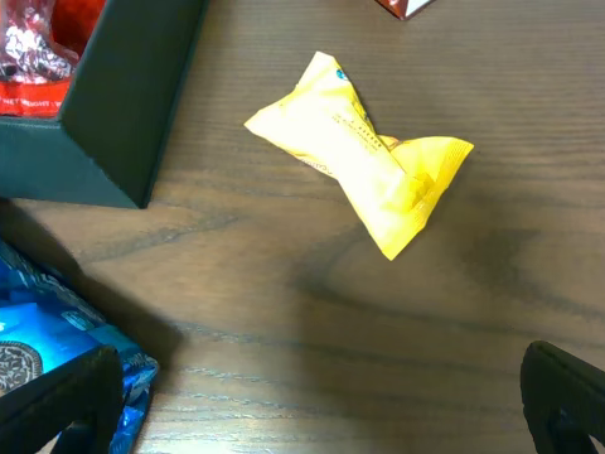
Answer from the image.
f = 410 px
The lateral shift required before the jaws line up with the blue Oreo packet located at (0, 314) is 5 in left.
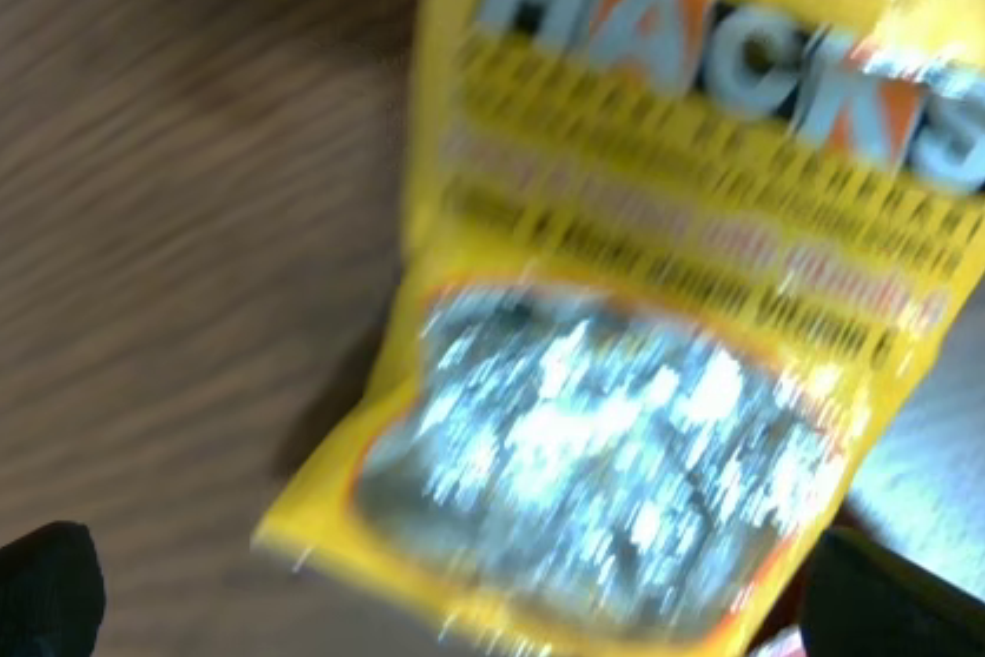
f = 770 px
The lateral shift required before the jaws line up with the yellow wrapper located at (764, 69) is 2 in right.
